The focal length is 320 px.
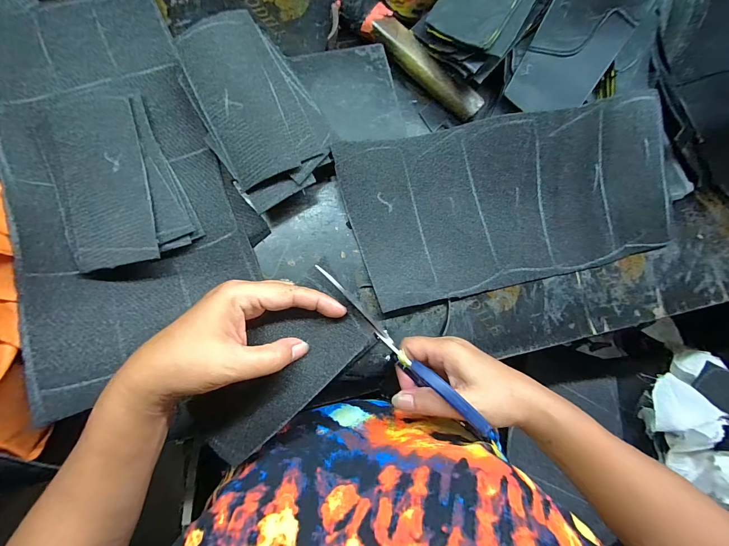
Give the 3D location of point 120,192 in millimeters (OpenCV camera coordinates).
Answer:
(-242, -80, 319)

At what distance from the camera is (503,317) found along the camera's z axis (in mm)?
371

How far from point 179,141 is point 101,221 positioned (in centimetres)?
11.6

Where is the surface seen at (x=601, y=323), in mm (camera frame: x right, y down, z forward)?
(279, 60, 379)

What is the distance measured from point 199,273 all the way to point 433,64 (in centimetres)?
34.7

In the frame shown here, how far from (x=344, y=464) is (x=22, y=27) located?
0.551 metres

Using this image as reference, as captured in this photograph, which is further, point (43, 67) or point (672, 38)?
point (672, 38)

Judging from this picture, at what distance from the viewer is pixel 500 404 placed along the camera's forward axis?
0.832ft

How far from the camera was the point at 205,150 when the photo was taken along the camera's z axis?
14.24 inches

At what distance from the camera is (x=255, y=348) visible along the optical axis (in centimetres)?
23.3

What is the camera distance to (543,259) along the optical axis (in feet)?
1.245

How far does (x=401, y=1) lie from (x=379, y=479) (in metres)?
0.491

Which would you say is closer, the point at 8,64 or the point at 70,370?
the point at 70,370

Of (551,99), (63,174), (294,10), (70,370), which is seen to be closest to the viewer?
(70,370)

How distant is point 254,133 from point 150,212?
0.131 m

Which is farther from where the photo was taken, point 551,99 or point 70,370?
point 551,99

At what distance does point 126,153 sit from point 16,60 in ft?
0.531

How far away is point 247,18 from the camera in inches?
13.62

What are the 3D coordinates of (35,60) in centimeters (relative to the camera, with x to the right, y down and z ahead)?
(-34.9, -22.6, 34.2)

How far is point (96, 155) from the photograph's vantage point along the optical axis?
321mm

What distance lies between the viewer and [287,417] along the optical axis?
259mm

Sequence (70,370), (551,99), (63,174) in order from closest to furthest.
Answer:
(70,370) < (63,174) < (551,99)

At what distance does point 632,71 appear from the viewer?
356 millimetres
